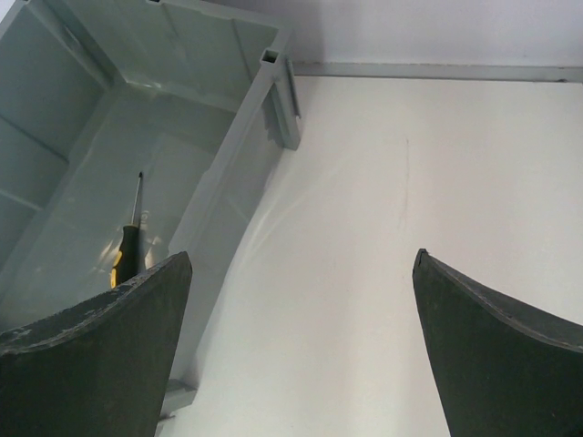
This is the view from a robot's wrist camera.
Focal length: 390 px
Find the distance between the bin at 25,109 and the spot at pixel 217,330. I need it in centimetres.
approx. 32.6 centimetres
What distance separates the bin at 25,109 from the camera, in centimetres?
approx. 44.3 centimetres
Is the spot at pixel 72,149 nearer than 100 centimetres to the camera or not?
yes
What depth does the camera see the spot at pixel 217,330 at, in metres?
approx. 0.447 metres
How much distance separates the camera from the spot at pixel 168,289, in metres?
approx. 0.126 metres
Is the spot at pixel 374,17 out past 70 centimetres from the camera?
no
